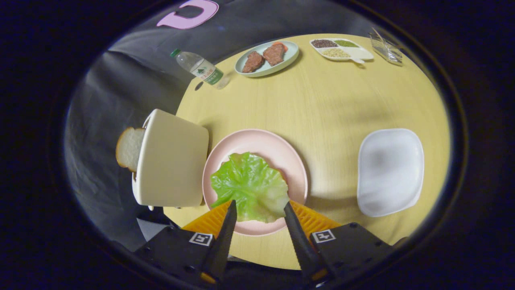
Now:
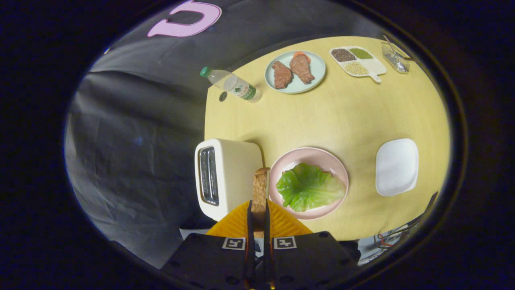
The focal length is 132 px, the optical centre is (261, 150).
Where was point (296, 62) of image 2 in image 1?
[271, 49]
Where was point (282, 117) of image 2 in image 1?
[240, 101]
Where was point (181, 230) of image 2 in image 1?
[138, 220]
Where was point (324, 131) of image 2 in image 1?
[282, 114]
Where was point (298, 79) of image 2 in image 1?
[267, 64]
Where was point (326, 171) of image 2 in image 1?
[276, 168]
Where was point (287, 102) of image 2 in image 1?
[251, 86]
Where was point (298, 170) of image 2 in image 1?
[237, 160]
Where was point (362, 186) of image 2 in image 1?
[333, 194]
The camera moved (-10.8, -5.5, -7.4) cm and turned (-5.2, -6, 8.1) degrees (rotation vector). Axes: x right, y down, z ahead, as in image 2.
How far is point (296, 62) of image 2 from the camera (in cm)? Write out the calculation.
In image 1: (271, 49)
Lens distortion: too large to triangulate
Estimated depth ≈ 33.2 cm
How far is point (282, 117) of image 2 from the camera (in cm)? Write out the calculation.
In image 1: (240, 101)
Lens distortion: too large to triangulate
Estimated depth ≈ 39.0 cm
